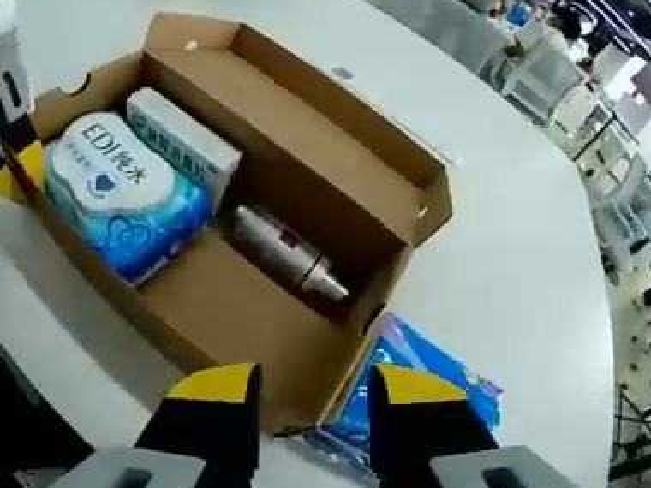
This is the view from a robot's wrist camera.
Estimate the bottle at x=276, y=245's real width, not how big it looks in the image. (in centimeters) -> 3.5 centimeters
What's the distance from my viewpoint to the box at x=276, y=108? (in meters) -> 0.365 meters
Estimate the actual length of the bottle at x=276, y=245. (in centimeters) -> 11.3 centimeters
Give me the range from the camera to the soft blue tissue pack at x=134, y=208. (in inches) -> 9.1 inches
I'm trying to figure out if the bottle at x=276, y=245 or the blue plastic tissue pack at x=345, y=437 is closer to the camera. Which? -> The blue plastic tissue pack
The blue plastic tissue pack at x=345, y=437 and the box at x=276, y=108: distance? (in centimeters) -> 30.6 centimeters
